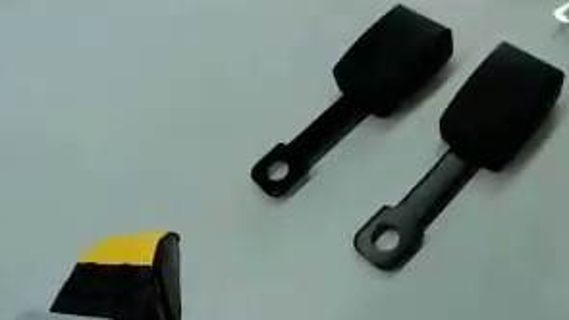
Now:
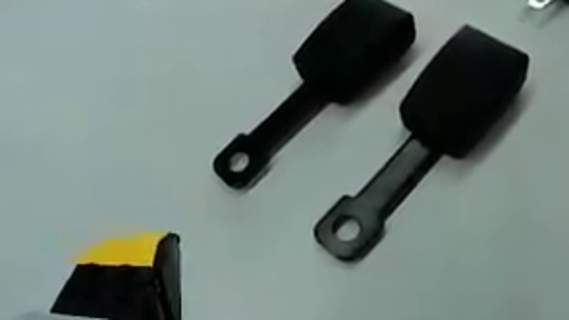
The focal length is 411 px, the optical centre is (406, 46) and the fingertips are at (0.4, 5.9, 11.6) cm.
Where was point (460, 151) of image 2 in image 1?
[497, 164]
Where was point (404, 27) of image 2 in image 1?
[441, 42]
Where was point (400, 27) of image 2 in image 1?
[438, 42]
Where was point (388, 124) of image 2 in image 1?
[427, 137]
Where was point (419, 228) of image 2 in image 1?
[456, 238]
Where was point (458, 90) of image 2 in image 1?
[496, 105]
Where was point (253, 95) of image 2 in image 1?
[288, 105]
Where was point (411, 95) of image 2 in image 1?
[451, 109]
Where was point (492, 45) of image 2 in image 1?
[529, 61]
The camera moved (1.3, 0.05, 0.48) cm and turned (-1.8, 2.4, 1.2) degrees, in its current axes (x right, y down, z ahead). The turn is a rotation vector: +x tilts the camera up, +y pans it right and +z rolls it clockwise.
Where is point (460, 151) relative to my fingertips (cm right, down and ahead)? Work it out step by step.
Same point in image 1: (497, 164)
Lens distortion: too large to triangulate
Depth by eye ~ 21.4 cm
Right of the camera ~ 2.9 cm
Down from the camera ~ 5.6 cm
From the fingertips = (right, down, depth) - fingertips = (2.9, 5.6, 21.4) - (0.4, 5.9, 11.6) = (2.5, -0.3, 9.8) cm
Is that point where the fingertips would close? no
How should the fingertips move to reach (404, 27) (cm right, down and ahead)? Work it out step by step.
Same point in image 1: (441, 42)
Lens distortion: small
With the camera's turn undone = (441, 42) rotated by (1.8, -2.4, -1.2) degrees = (424, 29)
Parallax in x = 424 - 404 = 20 px
Pixels from centre = 424 - 406 = 18 px
Depth = (focal length * move right - pixels from centre * move ahead) / parallax = (411 * 1.3 - 18 * 0.48) / 20 = (534.3 - 8.64) / 20 = 525.66 / 20 = 26.3 cm
Right of the camera = (x - centre x) * depth / focal length = (404 - 406) * 26.3 / 411 = -0.1 cm
Down from the camera = (y - centre y) * depth / focal length = (27 - 46) * 26.3 / 411 = -1.2 cm
From the fingertips = (right, down, depth) - fingertips = (-0.1, -1.2, 26.3) - (0.4, 5.9, 11.6) = (-0.5, -7.1, 14.7) cm
Is that point where the fingertips would close? no
